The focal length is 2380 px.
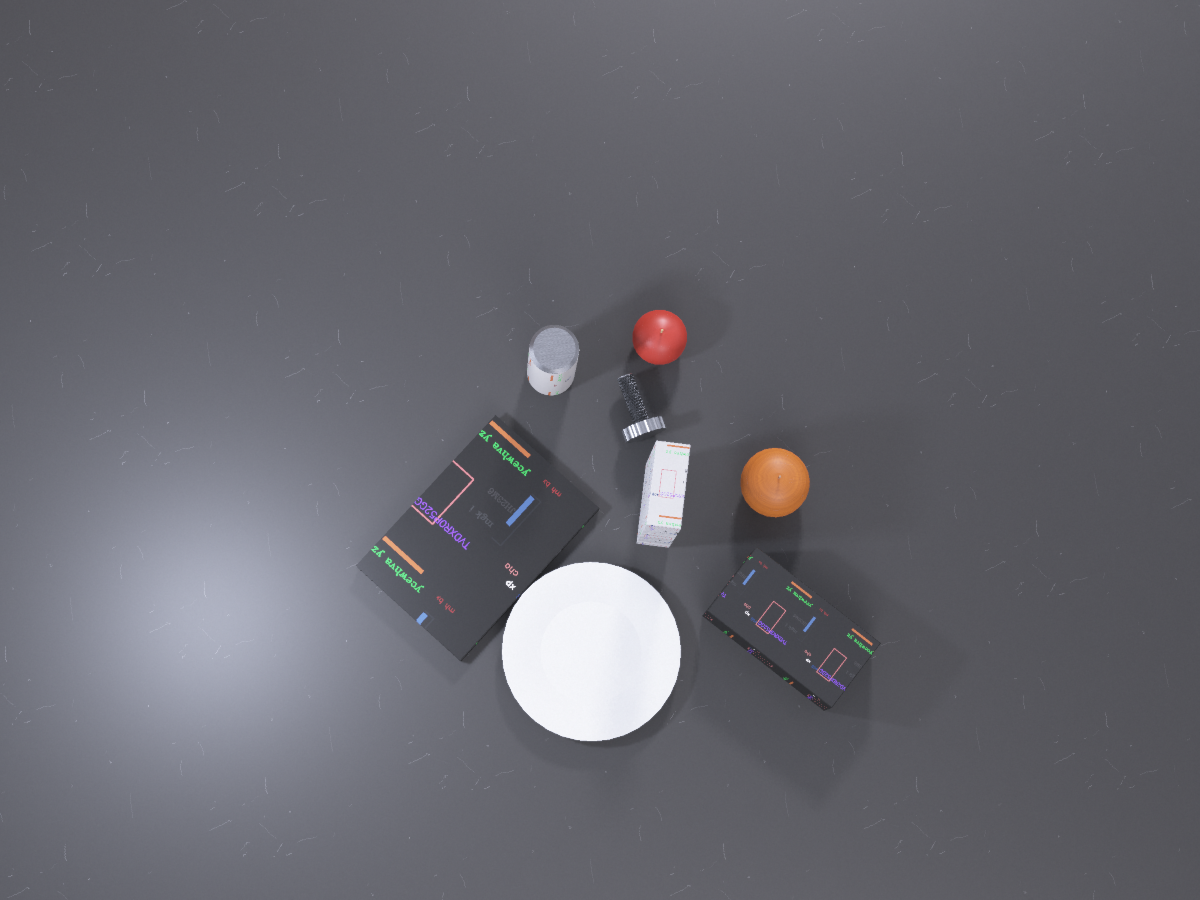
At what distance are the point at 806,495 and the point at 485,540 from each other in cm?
35.4

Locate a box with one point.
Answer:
(663, 494)

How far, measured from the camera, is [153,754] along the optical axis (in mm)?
2565

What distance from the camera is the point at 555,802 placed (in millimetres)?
2578

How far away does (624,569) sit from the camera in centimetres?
260.3

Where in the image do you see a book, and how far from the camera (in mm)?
[477,538], 2603 mm

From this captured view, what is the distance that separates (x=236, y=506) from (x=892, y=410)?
0.735 meters

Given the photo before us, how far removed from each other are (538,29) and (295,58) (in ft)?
0.910

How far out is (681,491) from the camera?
2473 mm

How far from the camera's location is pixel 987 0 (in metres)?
2.748

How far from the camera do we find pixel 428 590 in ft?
8.502

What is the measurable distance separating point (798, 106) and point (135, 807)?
107.3 centimetres

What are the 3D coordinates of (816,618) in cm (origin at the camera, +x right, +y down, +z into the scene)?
(23.3, 18.1, 256.1)

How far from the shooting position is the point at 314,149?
268.1 cm

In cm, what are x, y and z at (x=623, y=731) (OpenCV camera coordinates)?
(2.5, 30.4, 257.6)

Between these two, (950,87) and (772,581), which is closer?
(772,581)

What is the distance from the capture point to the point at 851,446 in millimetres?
2656
